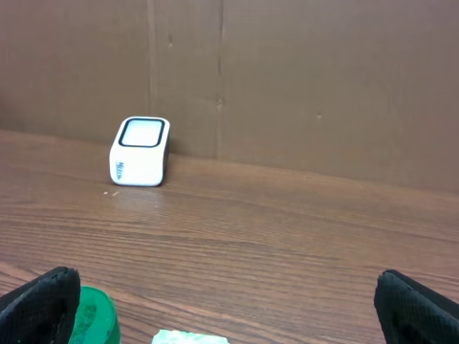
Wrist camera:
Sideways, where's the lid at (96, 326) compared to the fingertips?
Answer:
Left: 8.4cm
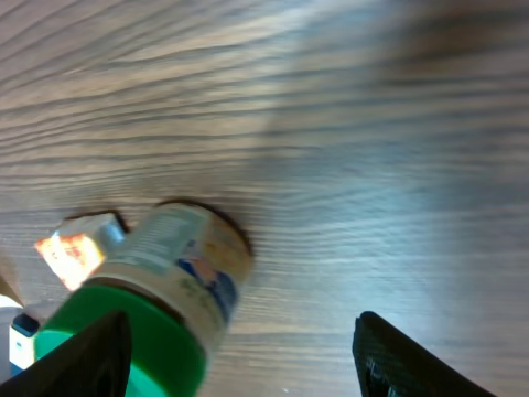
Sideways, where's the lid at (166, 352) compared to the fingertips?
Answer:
Left: 2.8cm
